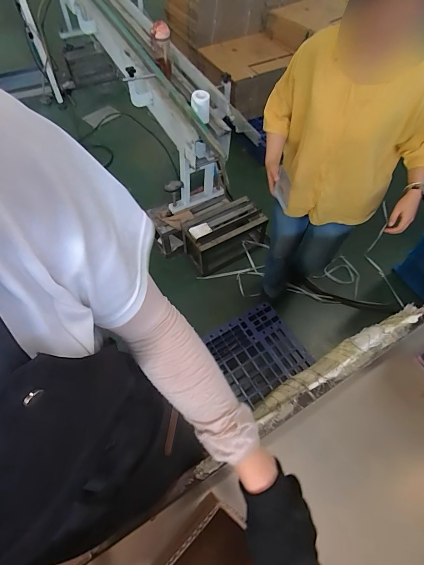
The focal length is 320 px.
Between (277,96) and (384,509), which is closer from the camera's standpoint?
(384,509)

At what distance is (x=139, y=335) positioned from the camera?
34.5 cm

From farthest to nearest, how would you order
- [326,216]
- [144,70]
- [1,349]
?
[144,70] → [326,216] → [1,349]

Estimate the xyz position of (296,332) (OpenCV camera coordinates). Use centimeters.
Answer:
(47.2, 28.1, 178.4)

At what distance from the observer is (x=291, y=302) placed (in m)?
1.879

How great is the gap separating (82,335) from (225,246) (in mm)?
1847

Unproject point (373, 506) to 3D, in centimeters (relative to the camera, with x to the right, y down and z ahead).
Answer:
(42.7, 59.6, 84.9)

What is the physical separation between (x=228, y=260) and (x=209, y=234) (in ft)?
0.941

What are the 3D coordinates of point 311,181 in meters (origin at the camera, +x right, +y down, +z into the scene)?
(0.347, -0.350, 1.111)

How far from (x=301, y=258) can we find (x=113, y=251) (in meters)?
1.370

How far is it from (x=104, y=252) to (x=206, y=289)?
168.0 cm

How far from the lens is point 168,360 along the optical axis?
1.133ft

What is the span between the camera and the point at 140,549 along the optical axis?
80.7 centimetres

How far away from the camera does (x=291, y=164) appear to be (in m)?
1.186

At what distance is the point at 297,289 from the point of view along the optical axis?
1.929 m

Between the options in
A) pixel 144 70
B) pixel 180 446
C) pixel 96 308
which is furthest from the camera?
pixel 144 70

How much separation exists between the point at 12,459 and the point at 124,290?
0.440 ft

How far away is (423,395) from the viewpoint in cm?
84.9

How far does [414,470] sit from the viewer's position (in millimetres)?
842

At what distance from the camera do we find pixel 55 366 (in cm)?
19.2

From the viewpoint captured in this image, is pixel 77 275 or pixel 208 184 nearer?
pixel 77 275

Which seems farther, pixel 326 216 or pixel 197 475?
pixel 326 216

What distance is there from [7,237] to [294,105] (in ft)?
3.521
